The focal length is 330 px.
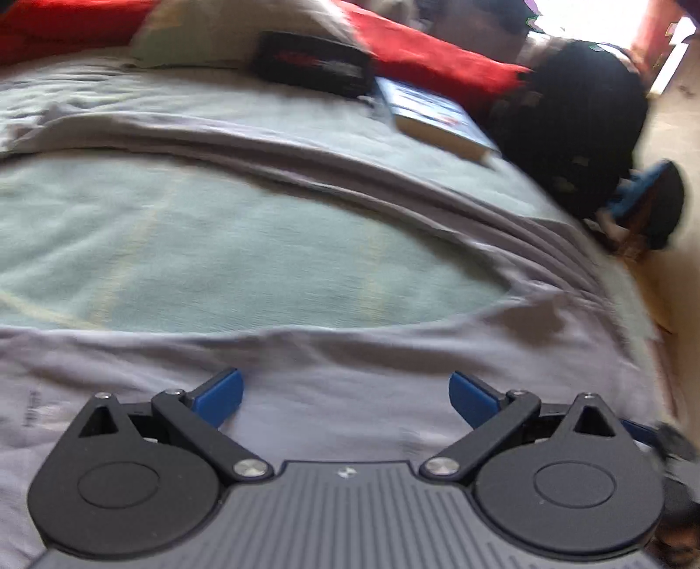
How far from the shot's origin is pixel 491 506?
0.141 ft

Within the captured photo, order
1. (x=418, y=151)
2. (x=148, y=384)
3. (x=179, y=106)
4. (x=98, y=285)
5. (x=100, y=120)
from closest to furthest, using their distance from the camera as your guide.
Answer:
1. (x=148, y=384)
2. (x=98, y=285)
3. (x=100, y=120)
4. (x=179, y=106)
5. (x=418, y=151)

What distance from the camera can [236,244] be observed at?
20.4 centimetres

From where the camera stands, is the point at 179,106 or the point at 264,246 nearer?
the point at 264,246

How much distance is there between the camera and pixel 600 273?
1.531ft

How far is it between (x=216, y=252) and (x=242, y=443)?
0.391 feet

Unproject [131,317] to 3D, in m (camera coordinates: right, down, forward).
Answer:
(-0.114, 0.012, 0.146)

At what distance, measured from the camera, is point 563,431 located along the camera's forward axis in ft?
0.201

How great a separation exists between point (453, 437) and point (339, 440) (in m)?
0.069

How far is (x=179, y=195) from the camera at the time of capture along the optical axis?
0.695 ft

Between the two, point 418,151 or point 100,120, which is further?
point 418,151

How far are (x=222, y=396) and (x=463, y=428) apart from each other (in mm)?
137

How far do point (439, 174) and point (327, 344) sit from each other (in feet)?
1.057

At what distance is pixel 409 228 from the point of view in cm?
27.6

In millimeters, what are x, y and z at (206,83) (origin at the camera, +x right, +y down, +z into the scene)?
(-205, -313, 374)

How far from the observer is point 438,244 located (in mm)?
277

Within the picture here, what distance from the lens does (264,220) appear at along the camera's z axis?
22.6 centimetres

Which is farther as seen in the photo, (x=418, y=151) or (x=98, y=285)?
(x=418, y=151)

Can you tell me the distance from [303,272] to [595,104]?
0.724 metres

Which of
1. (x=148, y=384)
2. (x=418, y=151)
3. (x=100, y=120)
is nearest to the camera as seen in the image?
(x=148, y=384)

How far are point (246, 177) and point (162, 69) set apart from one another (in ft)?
1.205

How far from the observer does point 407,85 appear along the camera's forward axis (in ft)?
2.062

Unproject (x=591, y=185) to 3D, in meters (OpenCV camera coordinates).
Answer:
(0.537, -0.240, 0.533)
